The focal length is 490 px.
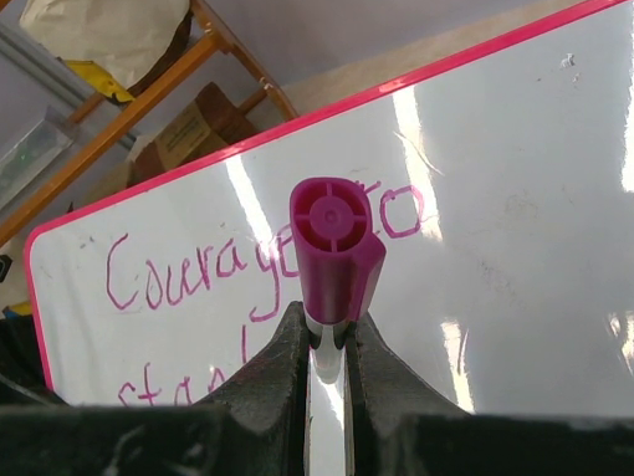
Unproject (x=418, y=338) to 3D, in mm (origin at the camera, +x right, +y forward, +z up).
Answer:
(45, 214, -45)

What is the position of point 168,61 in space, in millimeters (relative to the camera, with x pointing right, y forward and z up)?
(-148, 497, 176)

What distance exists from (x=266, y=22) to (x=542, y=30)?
50.5 centimetres

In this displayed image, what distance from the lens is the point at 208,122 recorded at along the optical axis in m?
0.577

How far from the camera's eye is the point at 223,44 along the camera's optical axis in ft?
1.572

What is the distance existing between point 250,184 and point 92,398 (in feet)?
0.629

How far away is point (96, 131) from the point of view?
56.4 centimetres

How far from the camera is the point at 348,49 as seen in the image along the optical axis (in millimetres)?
618

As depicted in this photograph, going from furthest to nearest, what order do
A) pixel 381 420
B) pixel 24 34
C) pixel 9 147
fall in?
pixel 24 34 > pixel 9 147 > pixel 381 420

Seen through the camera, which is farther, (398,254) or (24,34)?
(24,34)

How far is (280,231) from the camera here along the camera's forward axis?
0.822 feet

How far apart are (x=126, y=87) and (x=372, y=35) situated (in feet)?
0.953

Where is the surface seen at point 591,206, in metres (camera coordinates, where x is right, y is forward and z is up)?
(0.104, 0.178, 0.012)

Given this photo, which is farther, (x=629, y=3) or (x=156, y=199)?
(x=156, y=199)

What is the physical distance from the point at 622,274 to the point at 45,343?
0.361m

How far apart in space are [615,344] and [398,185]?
0.353 ft

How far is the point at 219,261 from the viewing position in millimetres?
271

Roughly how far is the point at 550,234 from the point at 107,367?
27.8 centimetres

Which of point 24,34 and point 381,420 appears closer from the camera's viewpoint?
point 381,420

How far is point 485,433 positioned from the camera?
0.108 ft

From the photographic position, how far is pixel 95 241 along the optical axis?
1.057ft

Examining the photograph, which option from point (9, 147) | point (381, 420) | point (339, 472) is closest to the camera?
point (381, 420)

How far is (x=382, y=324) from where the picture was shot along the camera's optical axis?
8.76 inches
